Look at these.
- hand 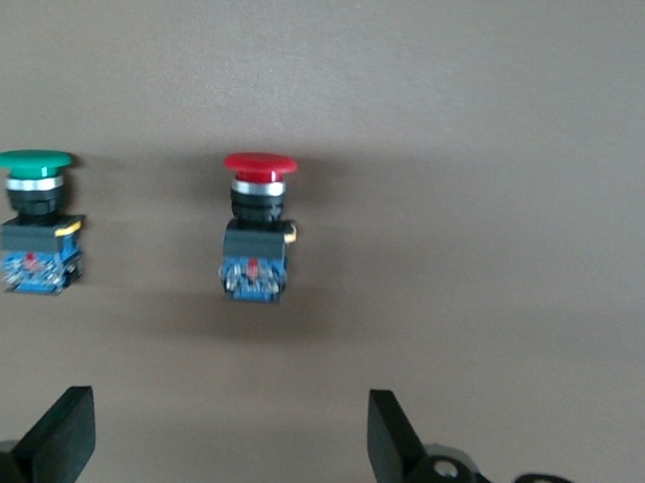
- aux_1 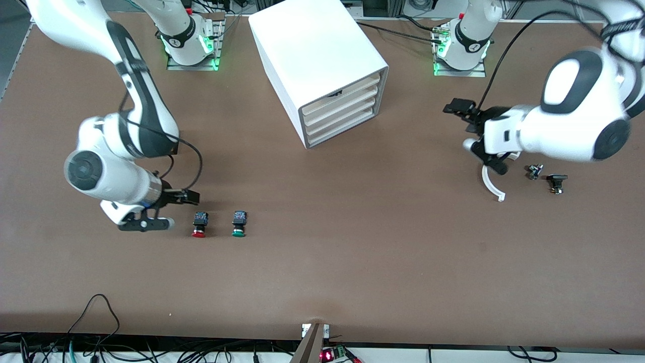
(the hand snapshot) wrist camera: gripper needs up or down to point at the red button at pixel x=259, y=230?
up
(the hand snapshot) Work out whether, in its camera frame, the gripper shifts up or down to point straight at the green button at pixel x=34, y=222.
up
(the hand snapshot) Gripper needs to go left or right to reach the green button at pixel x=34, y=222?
left
